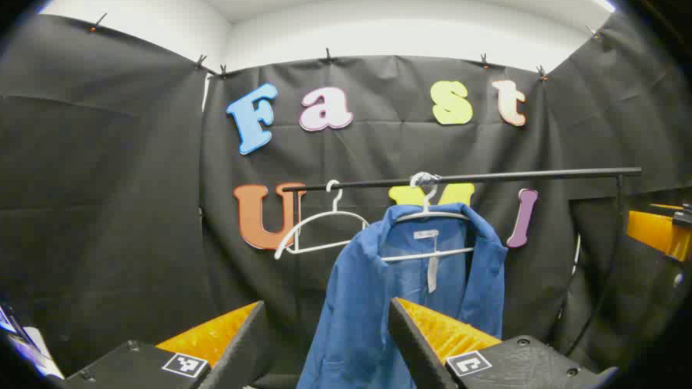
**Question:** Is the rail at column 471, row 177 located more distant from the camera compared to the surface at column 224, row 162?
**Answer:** No

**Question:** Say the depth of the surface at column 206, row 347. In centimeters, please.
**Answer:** 7.8 centimeters

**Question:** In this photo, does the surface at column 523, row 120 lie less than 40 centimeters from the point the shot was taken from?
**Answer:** No

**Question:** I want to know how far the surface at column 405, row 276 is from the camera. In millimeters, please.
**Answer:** 464 millimeters

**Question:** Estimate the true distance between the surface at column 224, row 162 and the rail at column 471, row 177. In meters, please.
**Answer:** 0.884 meters

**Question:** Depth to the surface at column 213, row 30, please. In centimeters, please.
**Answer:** 125.2 centimeters

